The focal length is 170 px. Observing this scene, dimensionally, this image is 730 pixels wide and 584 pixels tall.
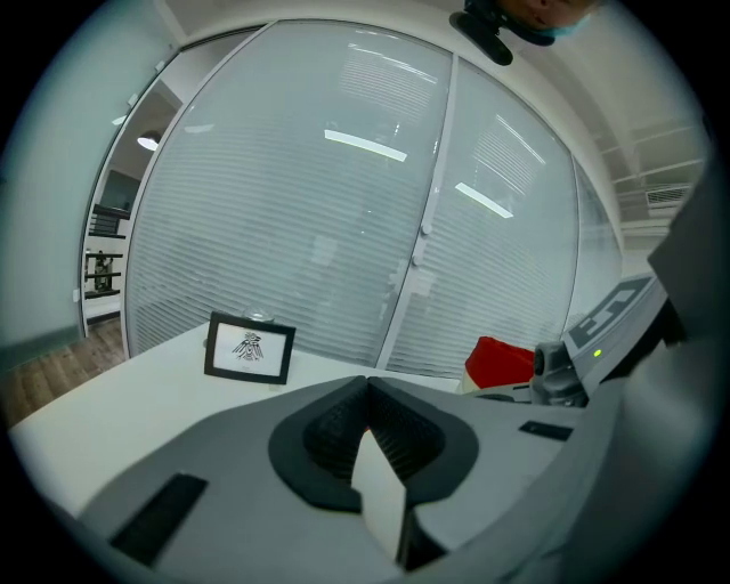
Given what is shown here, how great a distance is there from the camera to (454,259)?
1.635ft

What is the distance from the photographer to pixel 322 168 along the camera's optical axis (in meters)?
0.42

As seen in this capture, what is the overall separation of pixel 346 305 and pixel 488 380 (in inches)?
14.47

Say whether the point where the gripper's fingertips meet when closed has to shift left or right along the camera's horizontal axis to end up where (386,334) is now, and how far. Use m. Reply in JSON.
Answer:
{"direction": "right", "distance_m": 0.054}

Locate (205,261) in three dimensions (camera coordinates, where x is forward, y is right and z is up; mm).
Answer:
(397, -470, 83)

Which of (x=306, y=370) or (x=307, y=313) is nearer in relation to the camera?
(x=306, y=370)

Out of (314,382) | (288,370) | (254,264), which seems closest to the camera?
(288,370)

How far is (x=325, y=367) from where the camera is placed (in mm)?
378

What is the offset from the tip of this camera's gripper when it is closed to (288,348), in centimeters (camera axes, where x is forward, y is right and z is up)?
(17.4, -14.6, -5.2)

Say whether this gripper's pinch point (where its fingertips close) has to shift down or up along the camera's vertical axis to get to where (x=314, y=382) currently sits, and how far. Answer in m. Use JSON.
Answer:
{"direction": "down", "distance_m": 0.133}

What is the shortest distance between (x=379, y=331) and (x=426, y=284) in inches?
7.73

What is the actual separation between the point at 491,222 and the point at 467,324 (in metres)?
0.37

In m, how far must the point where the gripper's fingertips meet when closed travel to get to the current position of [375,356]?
0.42

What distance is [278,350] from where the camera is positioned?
0.28m

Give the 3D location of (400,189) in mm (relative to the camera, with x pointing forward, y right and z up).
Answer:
(456, 105, 293)

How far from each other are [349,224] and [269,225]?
22.0 cm

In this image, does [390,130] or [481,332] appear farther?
[481,332]

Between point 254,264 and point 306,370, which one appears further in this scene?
point 254,264

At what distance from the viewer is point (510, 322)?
0.56 meters

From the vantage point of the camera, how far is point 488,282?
525 millimetres

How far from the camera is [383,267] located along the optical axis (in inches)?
18.70

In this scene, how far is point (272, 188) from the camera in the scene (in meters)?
0.41

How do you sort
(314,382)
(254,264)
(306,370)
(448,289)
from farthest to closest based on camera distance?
(448,289) → (254,264) → (306,370) → (314,382)

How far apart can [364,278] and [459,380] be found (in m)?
0.46

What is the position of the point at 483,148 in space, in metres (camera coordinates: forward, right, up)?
(0.471, 0.455, 0.544)

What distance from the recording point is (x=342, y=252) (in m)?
0.46

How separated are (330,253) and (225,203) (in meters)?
0.36
